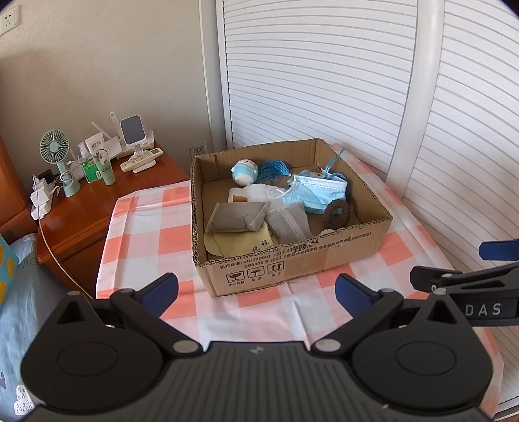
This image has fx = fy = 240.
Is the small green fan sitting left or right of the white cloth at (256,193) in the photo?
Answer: left
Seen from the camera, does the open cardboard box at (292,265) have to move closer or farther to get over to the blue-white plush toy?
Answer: farther
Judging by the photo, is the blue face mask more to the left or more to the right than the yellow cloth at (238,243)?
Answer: right
